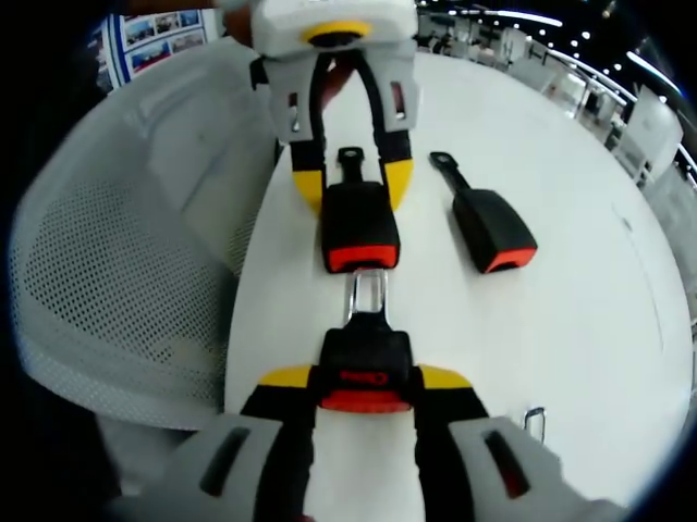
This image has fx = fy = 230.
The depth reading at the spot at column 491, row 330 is 13 cm.
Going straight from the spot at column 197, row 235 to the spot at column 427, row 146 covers 27 cm.
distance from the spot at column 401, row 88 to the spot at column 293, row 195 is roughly 14 cm
